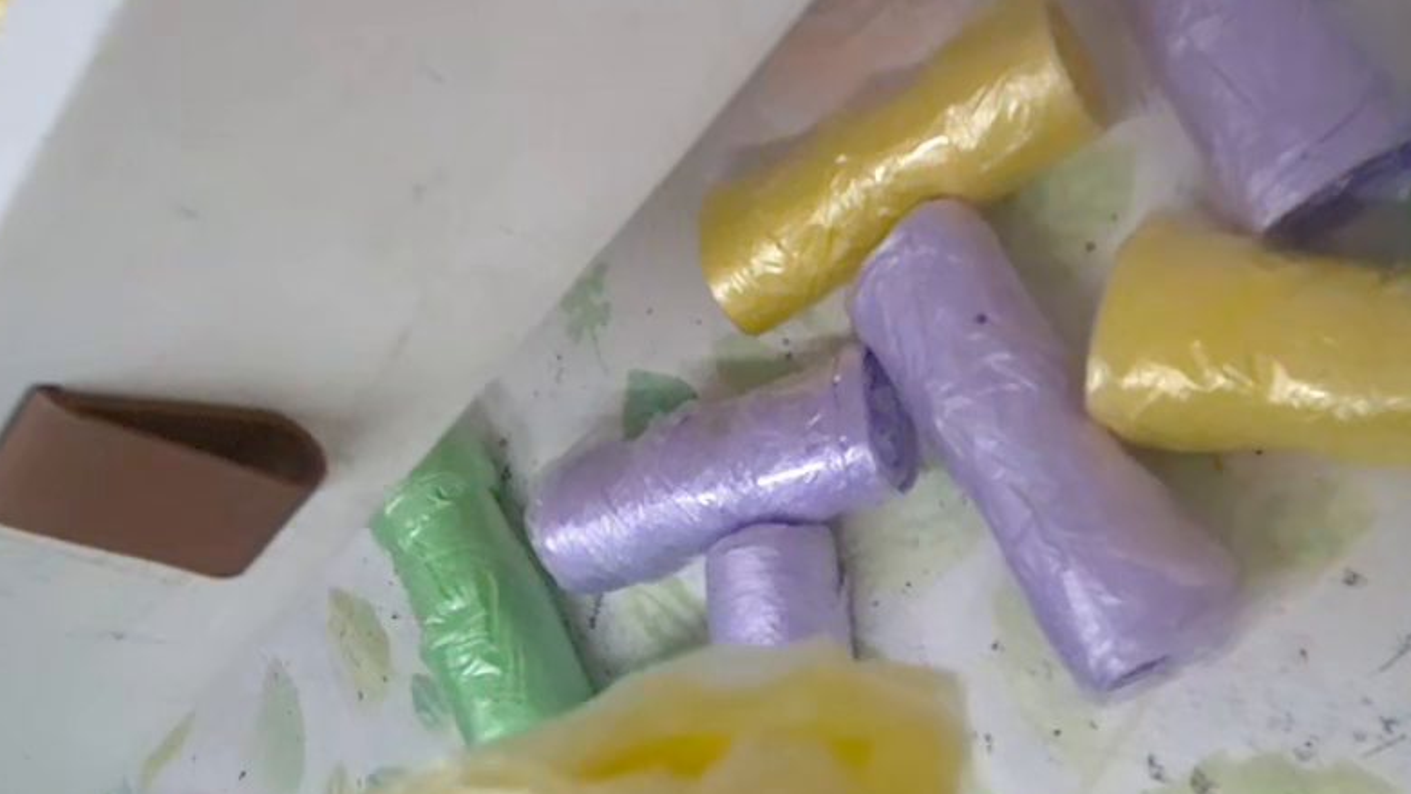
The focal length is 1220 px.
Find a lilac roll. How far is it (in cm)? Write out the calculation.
Pixel: (1127, 579)
Edge pixels: (881, 246), (1184, 659)
Apparent size = √((1184 - 881)² + (659 - 246)²) = 512 px
Real size ≈ 10.8 cm
Depth = focal length · real size / apparent size = 1220 · 10.8 / 512 = 25.7 cm
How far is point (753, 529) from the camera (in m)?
0.293
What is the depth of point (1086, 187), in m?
0.285
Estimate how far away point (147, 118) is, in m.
0.115
